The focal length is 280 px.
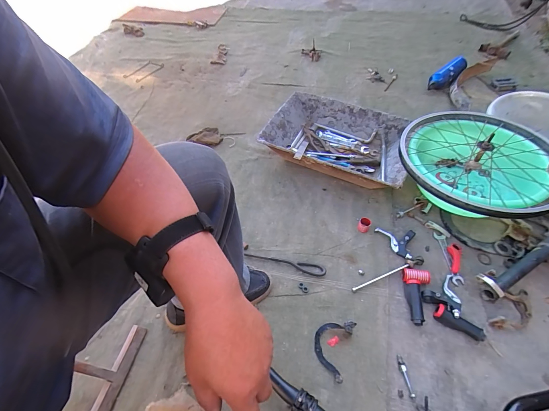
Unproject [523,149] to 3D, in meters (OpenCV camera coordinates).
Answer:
(0.662, -0.149, 0.730)

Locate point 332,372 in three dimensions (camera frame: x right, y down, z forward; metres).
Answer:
(0.128, 0.368, 0.618)

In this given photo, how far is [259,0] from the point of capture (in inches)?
73.05

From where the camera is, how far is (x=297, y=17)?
62.47 inches

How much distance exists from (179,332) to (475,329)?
685 millimetres

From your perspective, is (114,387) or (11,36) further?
(114,387)

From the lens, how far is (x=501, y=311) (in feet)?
2.15

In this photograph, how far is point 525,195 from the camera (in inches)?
25.78

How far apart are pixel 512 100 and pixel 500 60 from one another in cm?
33.2

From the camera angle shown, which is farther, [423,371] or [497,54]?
[497,54]

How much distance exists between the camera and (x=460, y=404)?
1.858 ft

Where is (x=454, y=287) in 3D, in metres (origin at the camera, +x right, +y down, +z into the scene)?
(0.454, 0.206, 0.699)

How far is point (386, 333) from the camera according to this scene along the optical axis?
25.86 inches

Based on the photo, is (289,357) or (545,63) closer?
(289,357)

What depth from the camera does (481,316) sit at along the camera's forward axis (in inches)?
25.71

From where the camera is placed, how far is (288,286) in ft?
2.43

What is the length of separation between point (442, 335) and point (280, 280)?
399 mm

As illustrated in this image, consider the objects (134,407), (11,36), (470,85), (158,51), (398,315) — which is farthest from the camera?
(158,51)

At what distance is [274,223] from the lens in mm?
846

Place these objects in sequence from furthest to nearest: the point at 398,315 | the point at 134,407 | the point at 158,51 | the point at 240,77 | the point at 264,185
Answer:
the point at 158,51, the point at 240,77, the point at 264,185, the point at 398,315, the point at 134,407

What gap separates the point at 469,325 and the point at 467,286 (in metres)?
0.11

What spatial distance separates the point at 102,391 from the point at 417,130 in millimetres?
1067

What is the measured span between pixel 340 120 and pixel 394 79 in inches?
14.22
